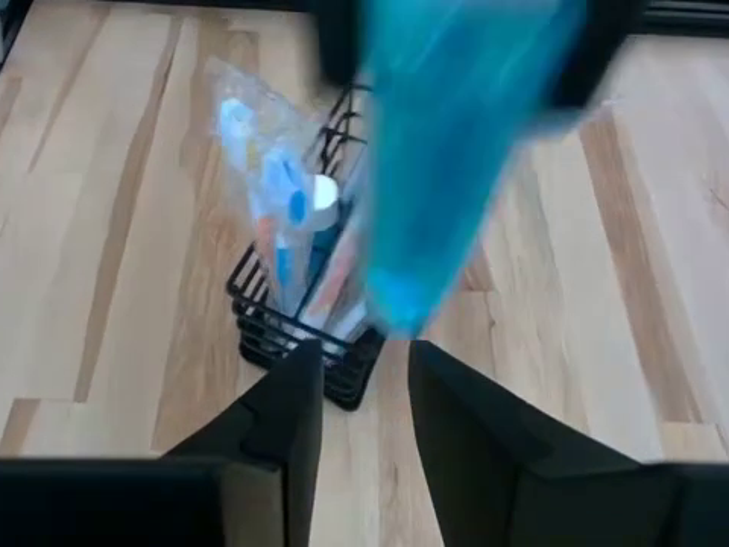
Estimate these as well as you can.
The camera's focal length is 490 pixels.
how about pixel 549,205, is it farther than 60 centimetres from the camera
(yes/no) No.
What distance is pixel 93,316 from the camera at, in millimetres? 306 millimetres.
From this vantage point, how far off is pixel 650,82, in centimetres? 47.5 centimetres.
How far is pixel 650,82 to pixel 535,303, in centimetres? 27.2 centimetres.
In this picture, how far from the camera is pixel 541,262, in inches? 14.5 inches.
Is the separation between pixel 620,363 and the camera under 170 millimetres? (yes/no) No.
